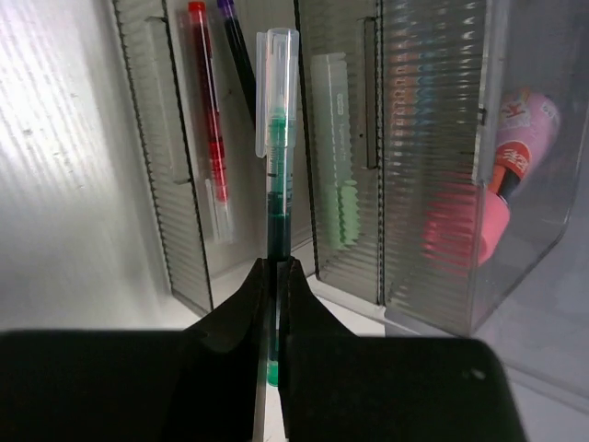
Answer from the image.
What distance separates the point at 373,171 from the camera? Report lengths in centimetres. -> Somewhere near 18.5 cm.
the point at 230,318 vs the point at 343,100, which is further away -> The more distant is the point at 343,100.
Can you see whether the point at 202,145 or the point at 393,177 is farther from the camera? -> The point at 202,145, it's more distant.
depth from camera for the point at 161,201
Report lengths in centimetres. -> It's 20.6 cm away.
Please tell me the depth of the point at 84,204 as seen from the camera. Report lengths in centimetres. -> It's about 18.8 cm away.
